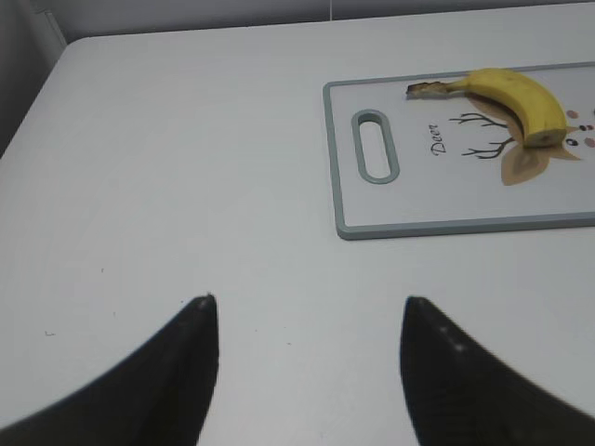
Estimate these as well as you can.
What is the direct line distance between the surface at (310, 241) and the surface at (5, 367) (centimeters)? 25.8 cm.
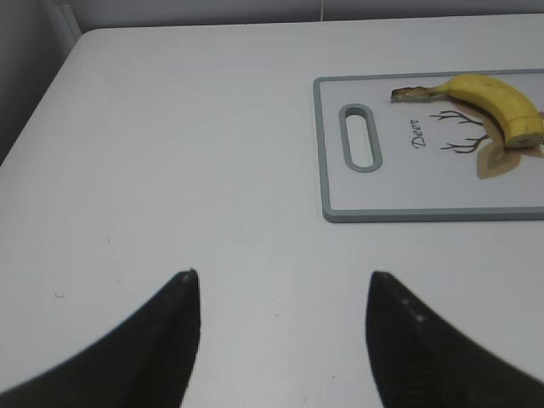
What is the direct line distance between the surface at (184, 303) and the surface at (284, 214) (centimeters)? 31.4 cm.
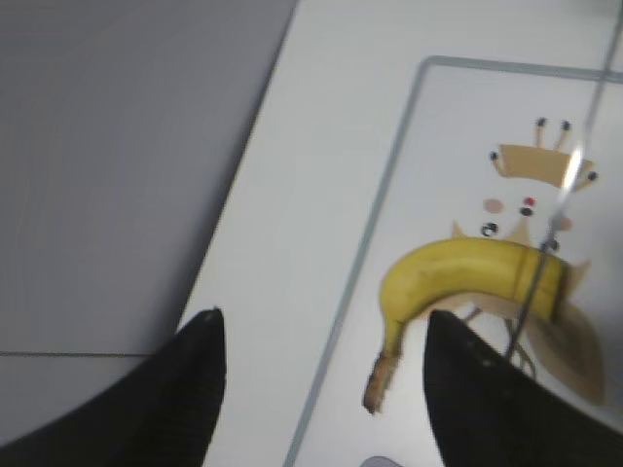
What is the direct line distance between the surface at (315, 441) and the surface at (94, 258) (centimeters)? 23.0 cm.
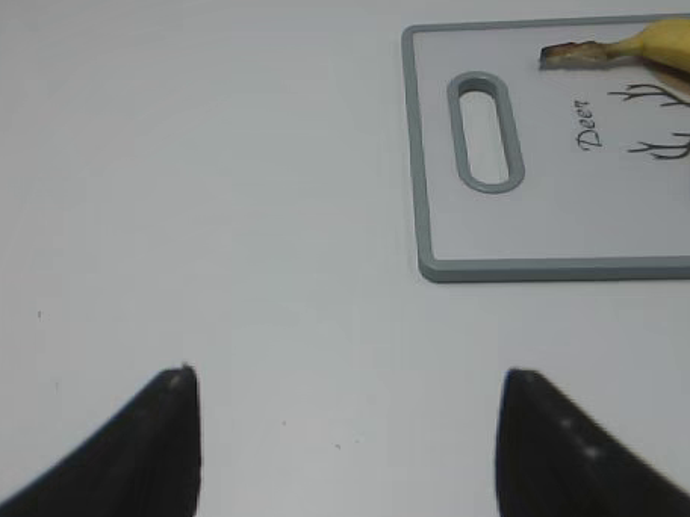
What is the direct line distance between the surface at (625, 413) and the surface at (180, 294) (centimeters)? 23.5 cm.
